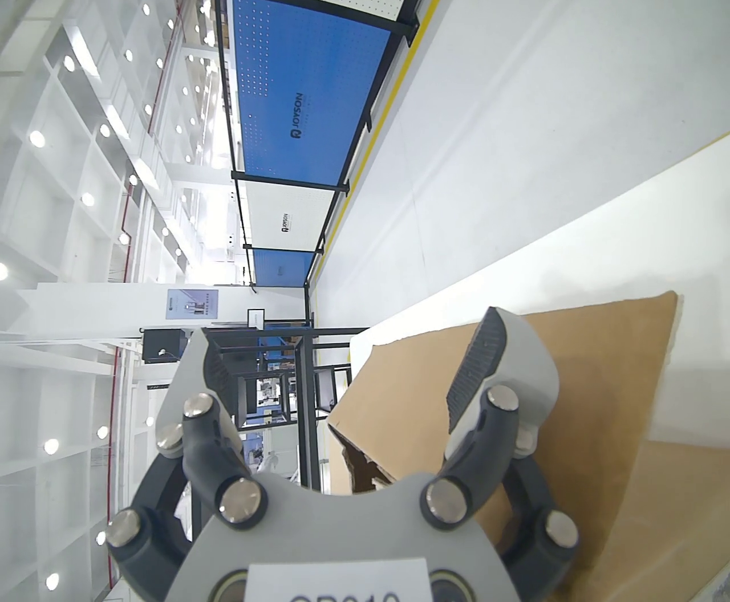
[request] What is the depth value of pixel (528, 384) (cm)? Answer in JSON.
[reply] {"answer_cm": 7.5}
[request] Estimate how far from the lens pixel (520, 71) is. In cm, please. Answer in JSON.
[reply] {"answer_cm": 95.2}
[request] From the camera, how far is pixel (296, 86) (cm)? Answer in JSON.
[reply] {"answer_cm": 188.5}
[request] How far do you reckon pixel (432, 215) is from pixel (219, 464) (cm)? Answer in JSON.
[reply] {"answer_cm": 162.8}
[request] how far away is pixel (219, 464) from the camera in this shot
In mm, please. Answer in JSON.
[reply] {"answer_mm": 64}
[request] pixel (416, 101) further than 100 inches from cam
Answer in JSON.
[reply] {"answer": false}
